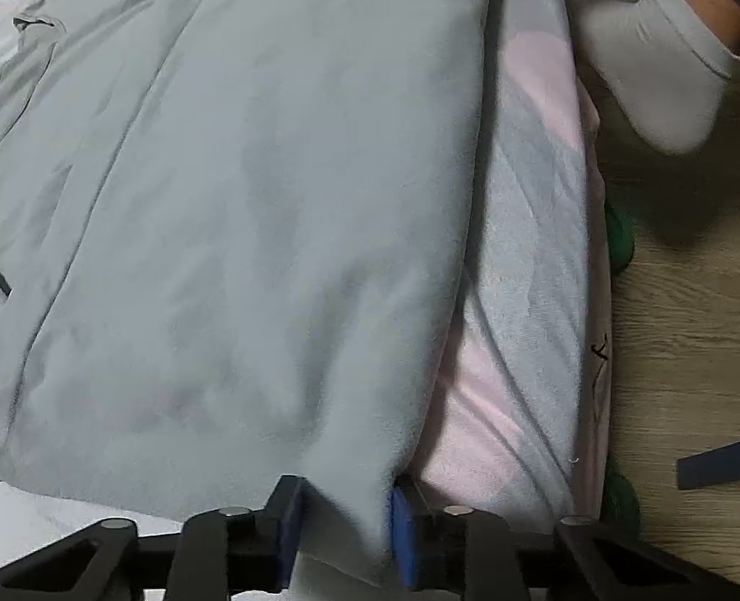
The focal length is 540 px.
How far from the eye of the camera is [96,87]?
25.8 centimetres

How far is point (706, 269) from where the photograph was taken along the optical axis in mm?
675

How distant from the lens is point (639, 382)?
0.645m

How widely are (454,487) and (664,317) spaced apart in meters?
0.635

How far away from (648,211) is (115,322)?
0.747 metres

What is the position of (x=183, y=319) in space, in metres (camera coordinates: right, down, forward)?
(-0.067, 0.006, 0.187)

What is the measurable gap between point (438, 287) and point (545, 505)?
0.247 feet

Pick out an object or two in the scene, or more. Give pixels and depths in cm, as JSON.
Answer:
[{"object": "bed", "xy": [521, 310], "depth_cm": 17.3}, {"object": "grey-green garment", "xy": [259, 165], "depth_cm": 20.8}]

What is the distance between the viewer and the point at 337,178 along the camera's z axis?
0.644 feet

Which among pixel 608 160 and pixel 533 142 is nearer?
pixel 533 142

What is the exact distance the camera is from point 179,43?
25.5 centimetres

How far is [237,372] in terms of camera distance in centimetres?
17.5

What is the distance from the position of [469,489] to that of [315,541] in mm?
49

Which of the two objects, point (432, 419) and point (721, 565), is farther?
point (721, 565)

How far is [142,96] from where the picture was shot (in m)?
0.242

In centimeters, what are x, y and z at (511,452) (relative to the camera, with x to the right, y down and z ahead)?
(4.3, 4.5, 15.7)

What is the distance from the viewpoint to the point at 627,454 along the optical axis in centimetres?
61.6

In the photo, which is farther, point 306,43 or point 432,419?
point 306,43
